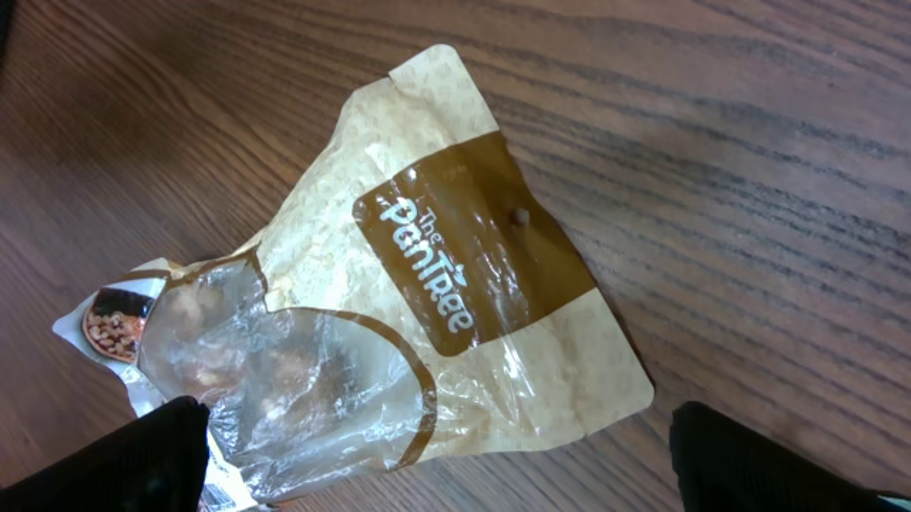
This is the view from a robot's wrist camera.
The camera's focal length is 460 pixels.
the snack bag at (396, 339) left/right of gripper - Left
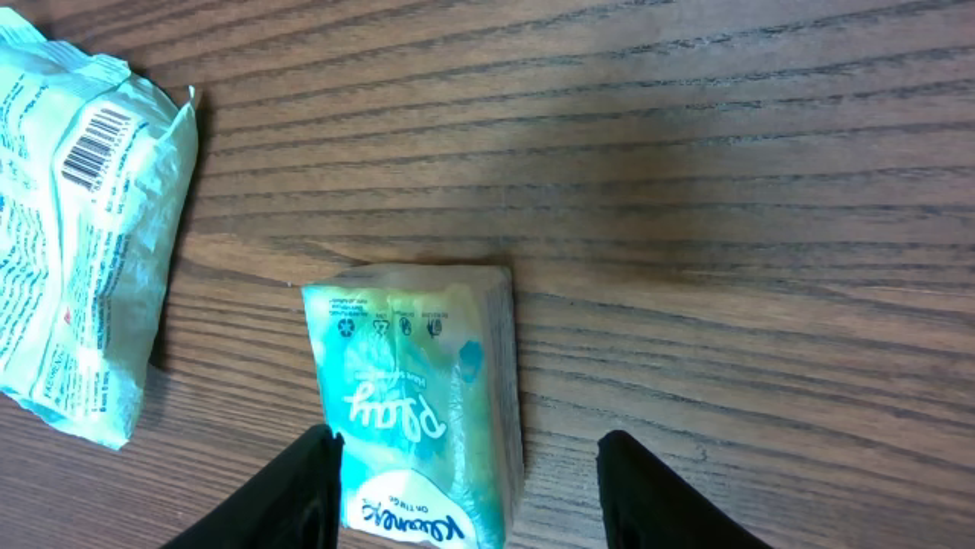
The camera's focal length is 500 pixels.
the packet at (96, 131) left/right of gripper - Left
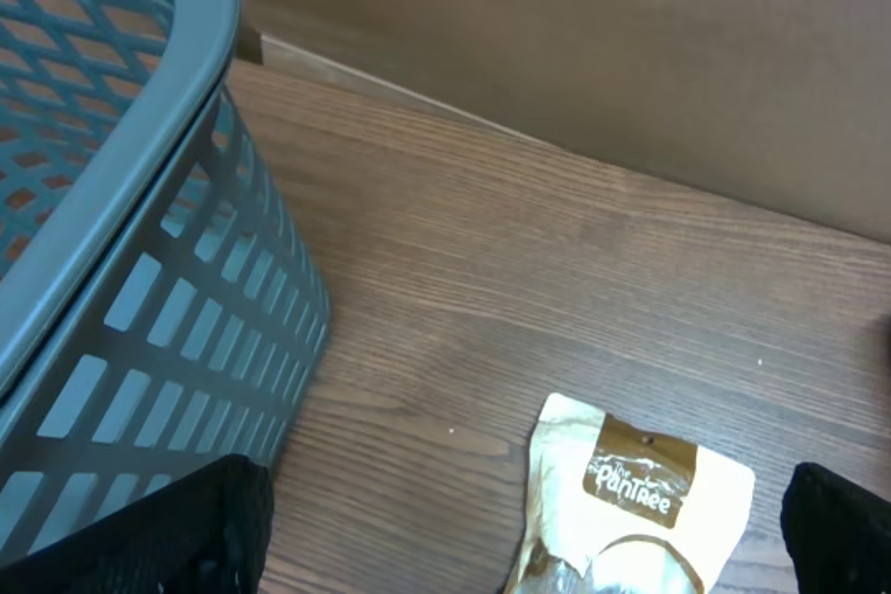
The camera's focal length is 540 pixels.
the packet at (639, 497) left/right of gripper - Right
